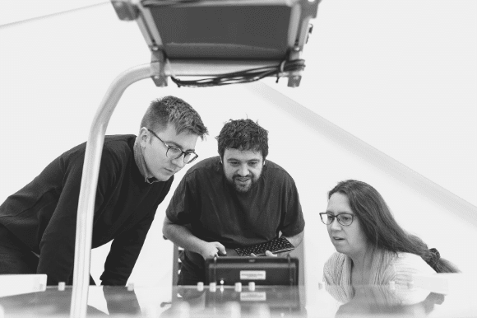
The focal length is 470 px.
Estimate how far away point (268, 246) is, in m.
1.95
